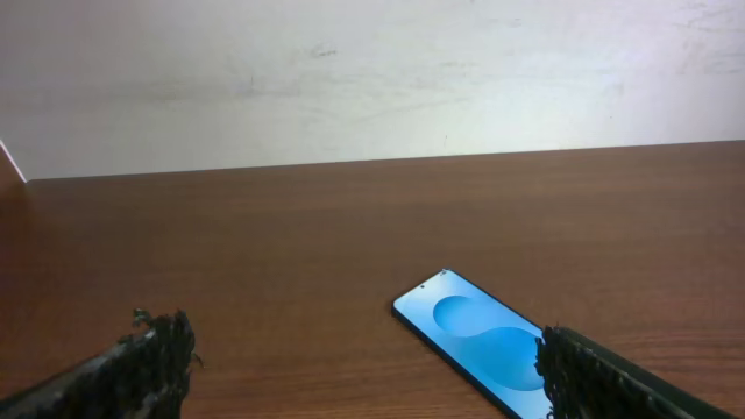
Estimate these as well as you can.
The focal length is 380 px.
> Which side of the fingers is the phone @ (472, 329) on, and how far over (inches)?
Just about 3.2 inches to the right.
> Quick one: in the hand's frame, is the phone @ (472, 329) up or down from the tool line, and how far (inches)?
You'd move 5.9 inches down.
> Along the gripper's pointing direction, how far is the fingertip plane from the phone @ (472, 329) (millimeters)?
About 161 millimeters.
